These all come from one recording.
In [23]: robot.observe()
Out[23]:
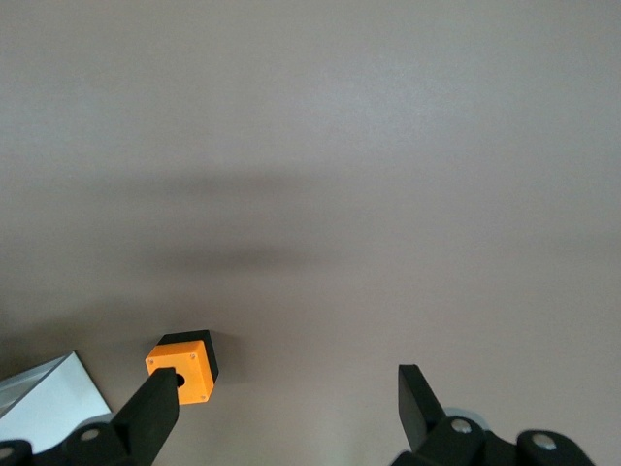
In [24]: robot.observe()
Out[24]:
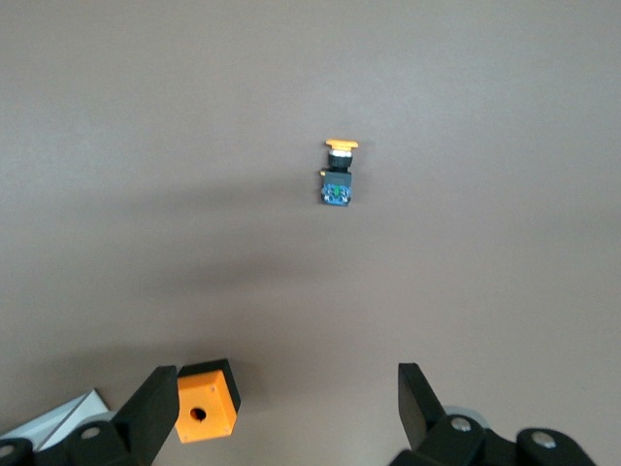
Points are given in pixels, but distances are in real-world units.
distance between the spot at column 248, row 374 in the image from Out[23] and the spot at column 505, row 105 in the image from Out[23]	0.52 m
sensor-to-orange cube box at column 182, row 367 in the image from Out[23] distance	0.50 m
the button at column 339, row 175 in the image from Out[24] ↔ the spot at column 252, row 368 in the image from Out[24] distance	0.30 m
